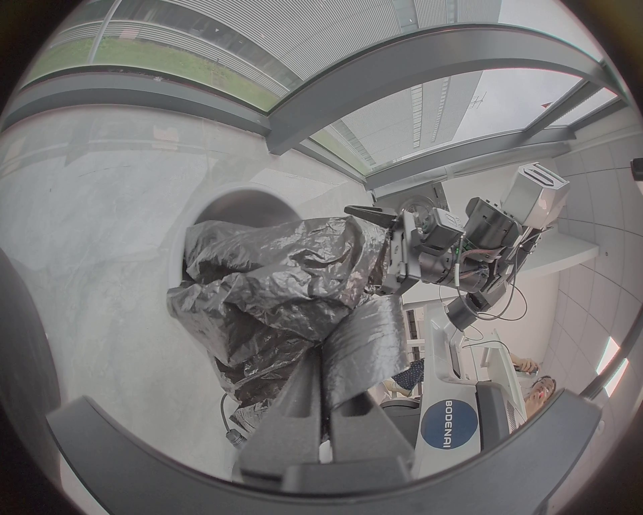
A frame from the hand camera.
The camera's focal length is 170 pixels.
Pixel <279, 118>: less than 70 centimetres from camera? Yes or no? yes
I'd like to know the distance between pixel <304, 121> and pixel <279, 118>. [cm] around 9.4 centimetres
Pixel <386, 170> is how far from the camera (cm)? around 164.0 centimetres
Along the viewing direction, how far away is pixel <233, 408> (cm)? around 27.2 centimetres
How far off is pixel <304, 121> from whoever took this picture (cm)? around 44.0 centimetres
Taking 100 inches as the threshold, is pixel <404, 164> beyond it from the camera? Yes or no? no
